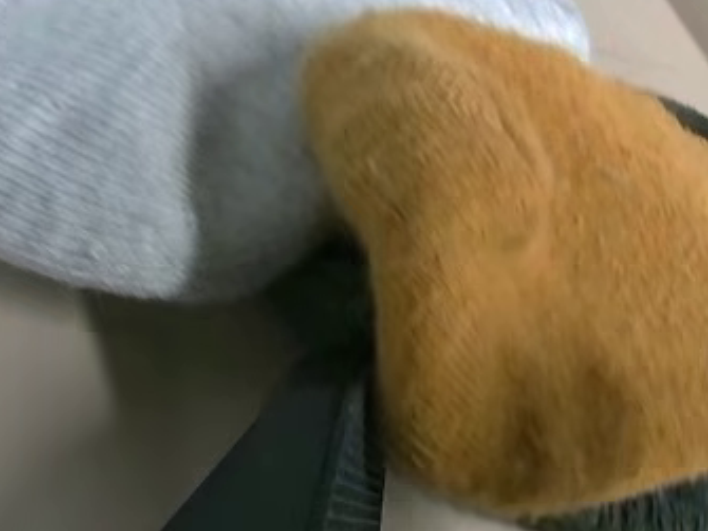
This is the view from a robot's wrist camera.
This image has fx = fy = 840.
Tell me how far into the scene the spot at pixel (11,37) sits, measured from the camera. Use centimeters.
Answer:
9.6 centimeters
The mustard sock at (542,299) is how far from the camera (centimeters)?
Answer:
9.9 centimeters
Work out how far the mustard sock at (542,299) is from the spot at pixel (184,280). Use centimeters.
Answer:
4.2 centimeters
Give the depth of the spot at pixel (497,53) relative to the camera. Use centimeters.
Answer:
11.9 centimeters
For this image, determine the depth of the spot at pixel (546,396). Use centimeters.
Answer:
9.6 centimeters
